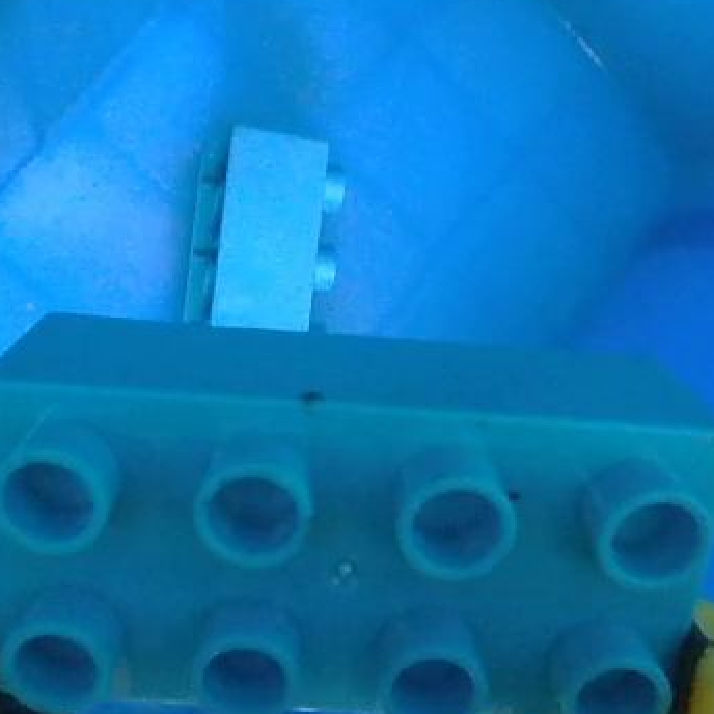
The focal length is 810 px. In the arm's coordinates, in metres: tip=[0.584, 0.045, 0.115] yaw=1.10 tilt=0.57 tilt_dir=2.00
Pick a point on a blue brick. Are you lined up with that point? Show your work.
Blue brick: pixel (347, 503)
Where the gripper would land: (336, 632)
Gap right in the picture ≈ -0.006 m
Gap up in the picture ≈ 0.021 m
Picture right, in the arm's axes = (cos(yaw), sin(yaw)) = (cos(1.10), sin(1.10)) = (0.454, 0.891)
Picture up, in the arm's axes = (-sin(yaw), cos(yaw)) = (-0.891, 0.454)
Move = gap right · picture right + gap up · picture up = -0.006 · (0.454, 0.891) + 0.021 · (-0.891, 0.454) = (-0.021, 0.004) m
Goal = tip + move = (0.584, 0.045) + (-0.021, 0.004) = (0.563, 0.049) m
Length of the move = √((-0.021)² + 0.004²) = 0.021 m
Lined up (within 0.02 m)? 0.021 ≥ 0.02, so no
